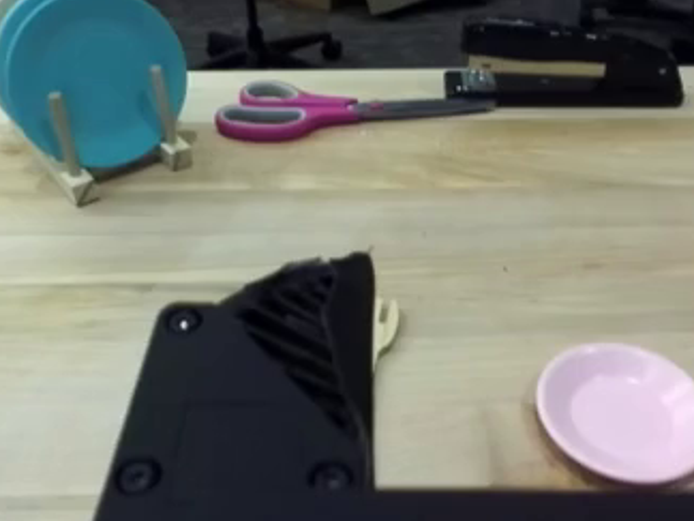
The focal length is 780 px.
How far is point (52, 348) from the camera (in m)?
0.400
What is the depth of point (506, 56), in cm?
58.6
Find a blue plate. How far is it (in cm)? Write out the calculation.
Pixel: (86, 46)
Edge pixels: (18, 23), (159, 120)
Apparent span = sqrt((159 - 18)^2 + (120 - 23)^2) = 171 px
Actual span: about 10.4 cm
Depth = focal length * actual span / apparent span = 780 * 10.4 / 171 = 47.4 cm
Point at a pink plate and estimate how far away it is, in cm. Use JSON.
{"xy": [624, 408], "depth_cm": 36.3}
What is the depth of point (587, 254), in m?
0.463
